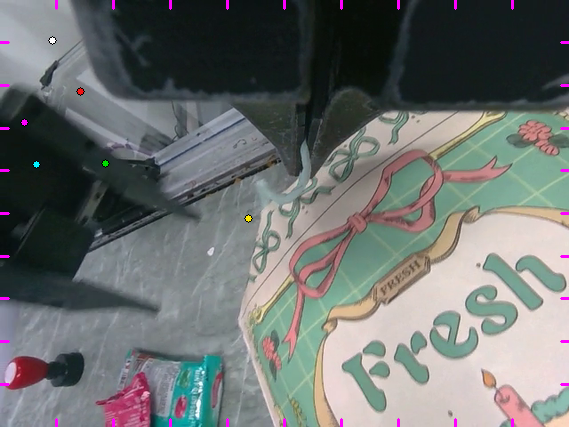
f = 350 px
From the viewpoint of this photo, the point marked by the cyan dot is 210 mm away.
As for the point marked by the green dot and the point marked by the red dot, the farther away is the point marked by the red dot.
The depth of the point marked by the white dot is 1058 mm.
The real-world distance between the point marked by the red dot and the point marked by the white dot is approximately 312 mm.
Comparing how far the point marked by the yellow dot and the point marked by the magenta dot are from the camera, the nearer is the point marked by the magenta dot.
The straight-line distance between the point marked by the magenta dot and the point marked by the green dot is 46 mm.
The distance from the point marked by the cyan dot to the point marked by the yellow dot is 211 mm.
